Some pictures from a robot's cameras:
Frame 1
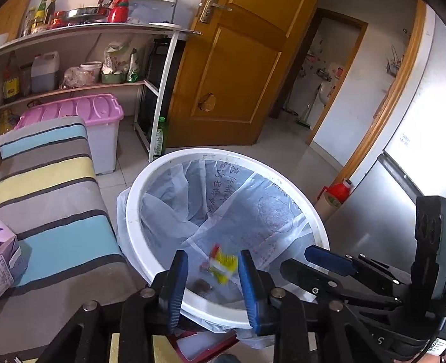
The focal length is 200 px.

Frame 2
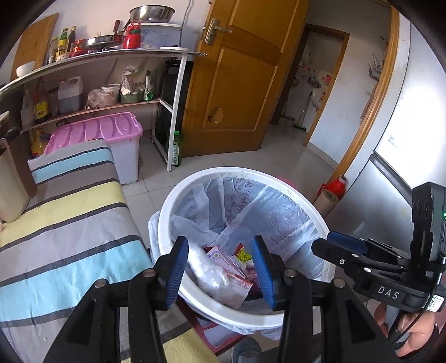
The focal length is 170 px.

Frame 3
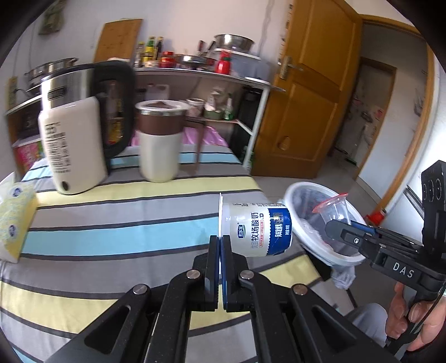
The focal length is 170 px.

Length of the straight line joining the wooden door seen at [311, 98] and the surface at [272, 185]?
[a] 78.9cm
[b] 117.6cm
a
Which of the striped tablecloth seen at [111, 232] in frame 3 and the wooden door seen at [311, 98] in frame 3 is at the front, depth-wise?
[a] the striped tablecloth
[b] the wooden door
a
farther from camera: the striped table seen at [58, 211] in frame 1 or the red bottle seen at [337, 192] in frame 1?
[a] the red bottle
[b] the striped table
a
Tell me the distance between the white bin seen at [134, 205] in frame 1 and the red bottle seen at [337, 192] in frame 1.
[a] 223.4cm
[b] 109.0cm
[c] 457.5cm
b
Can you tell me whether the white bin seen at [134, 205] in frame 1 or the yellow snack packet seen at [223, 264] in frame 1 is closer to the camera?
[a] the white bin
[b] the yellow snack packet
a
